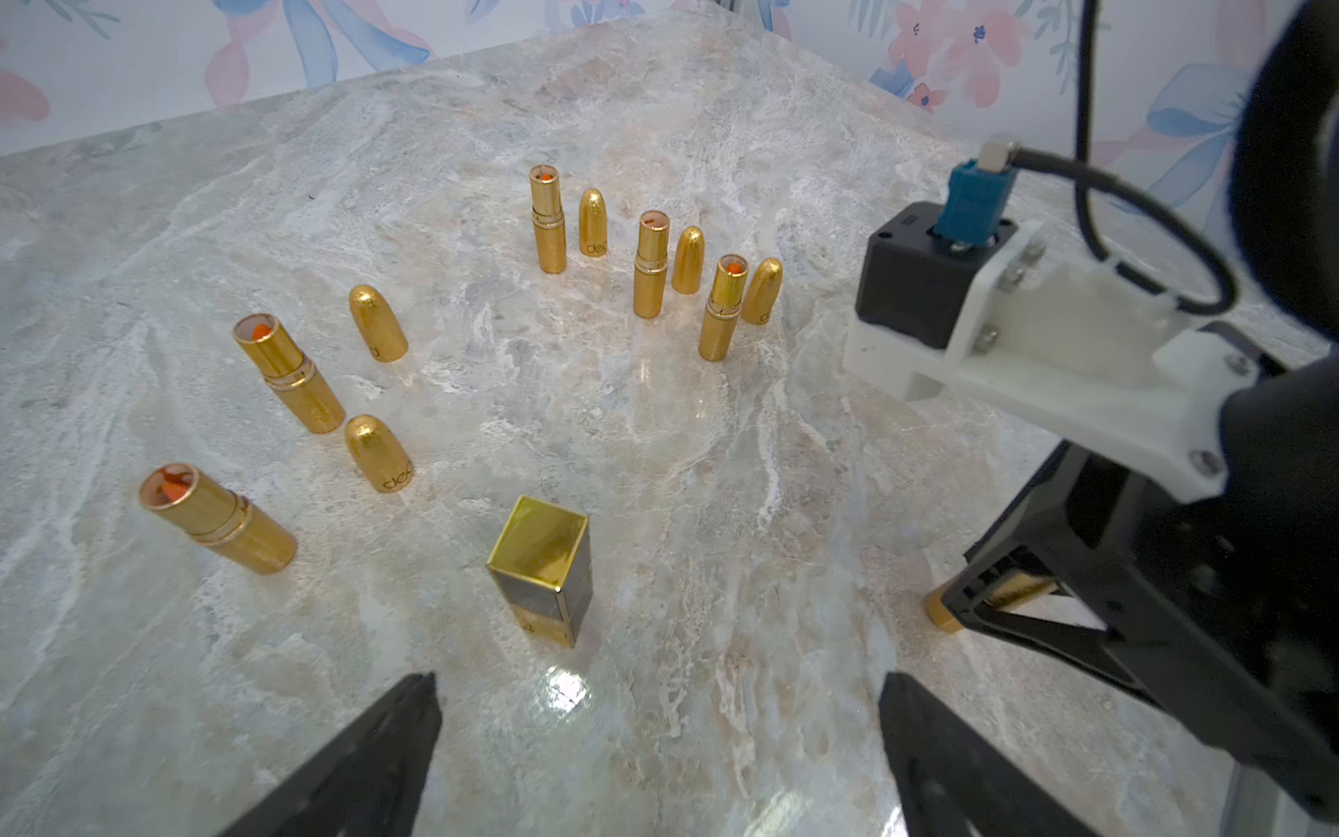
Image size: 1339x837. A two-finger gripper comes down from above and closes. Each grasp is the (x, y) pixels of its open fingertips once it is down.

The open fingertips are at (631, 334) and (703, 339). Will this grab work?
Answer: No

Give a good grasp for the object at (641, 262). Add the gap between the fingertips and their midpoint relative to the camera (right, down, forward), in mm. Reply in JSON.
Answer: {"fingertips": [[618, 265], [683, 273]], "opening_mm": 39, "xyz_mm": [-6, -87, 282]}

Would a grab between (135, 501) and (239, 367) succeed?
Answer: No

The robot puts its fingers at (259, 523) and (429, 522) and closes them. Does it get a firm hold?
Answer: No

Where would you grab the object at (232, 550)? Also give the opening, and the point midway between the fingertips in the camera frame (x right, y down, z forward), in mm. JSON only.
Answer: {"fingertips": [[177, 577], [279, 480]], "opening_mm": 41, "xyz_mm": [-162, 36, 177]}

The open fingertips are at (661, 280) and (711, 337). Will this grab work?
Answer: No

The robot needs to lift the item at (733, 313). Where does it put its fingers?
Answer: [[688, 304], [755, 322]]

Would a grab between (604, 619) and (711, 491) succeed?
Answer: No

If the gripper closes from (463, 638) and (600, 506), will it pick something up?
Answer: Yes

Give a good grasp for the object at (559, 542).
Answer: [[471, 650], [612, 517]]

